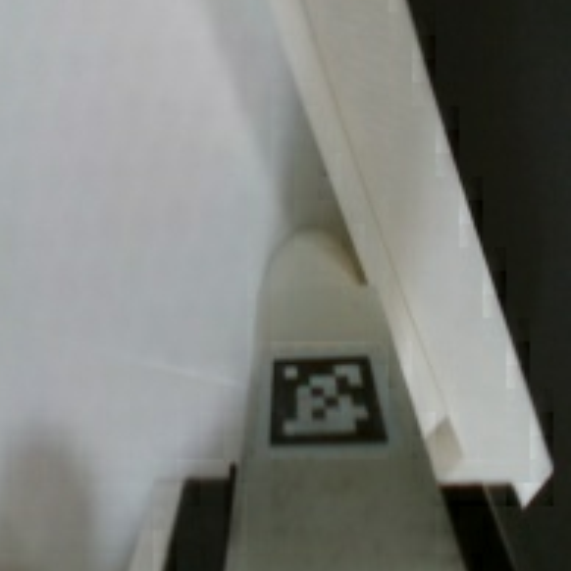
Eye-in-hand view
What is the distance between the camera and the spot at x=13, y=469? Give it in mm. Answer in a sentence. From the lens, the spot at x=13, y=469 is about 155 mm away.
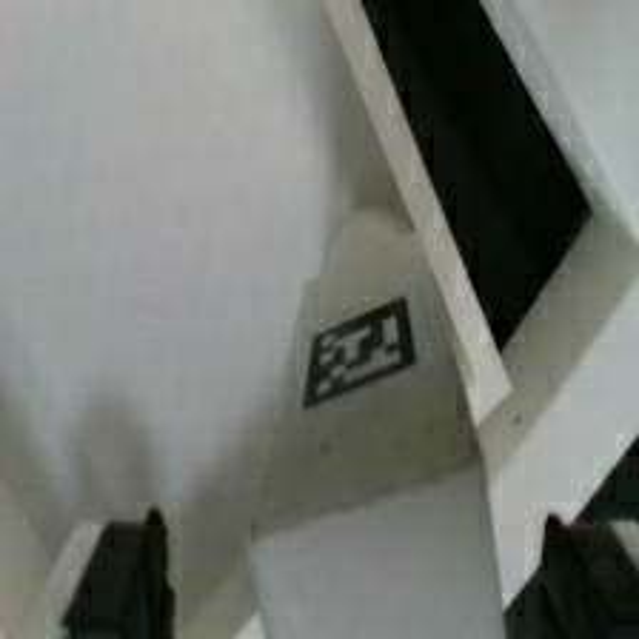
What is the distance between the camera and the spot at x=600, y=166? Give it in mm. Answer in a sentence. From the lens, the spot at x=600, y=166 is about 107 mm away.
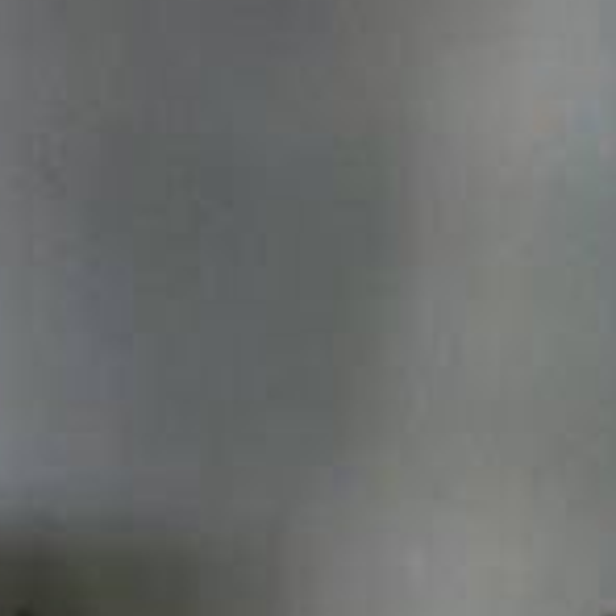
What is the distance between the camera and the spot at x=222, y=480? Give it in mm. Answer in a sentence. From the lens, the spot at x=222, y=480 is about 138 mm away.
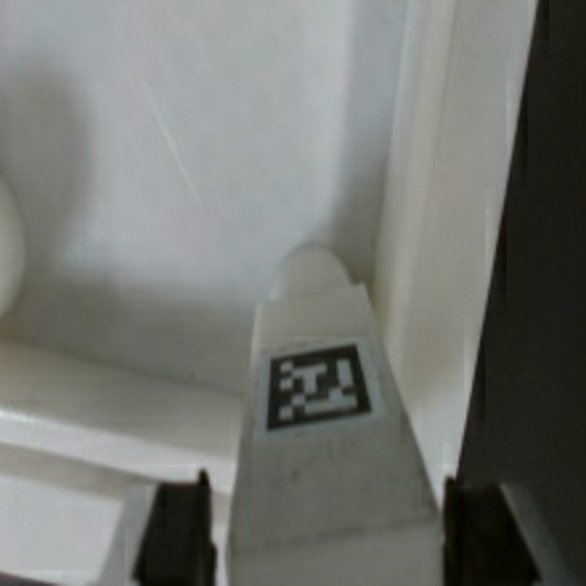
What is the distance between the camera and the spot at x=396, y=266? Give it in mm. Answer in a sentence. From the lens, the spot at x=396, y=266 is about 119 mm away.
